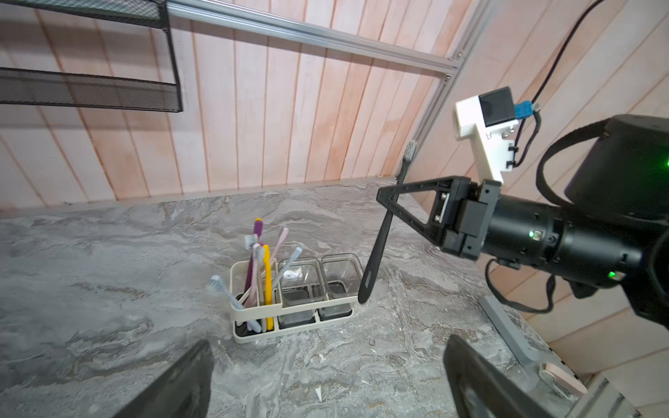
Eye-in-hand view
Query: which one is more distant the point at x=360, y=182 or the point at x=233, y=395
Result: The point at x=360, y=182.
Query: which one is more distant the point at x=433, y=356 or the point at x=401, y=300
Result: The point at x=401, y=300.
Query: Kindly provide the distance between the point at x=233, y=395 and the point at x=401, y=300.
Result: 14.4in.
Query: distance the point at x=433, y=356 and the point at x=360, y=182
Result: 20.4in.
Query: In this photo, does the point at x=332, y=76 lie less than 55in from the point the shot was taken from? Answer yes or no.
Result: Yes.
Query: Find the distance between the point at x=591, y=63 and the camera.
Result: 19.0in.
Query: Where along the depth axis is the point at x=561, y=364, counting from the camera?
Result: 20.6in.
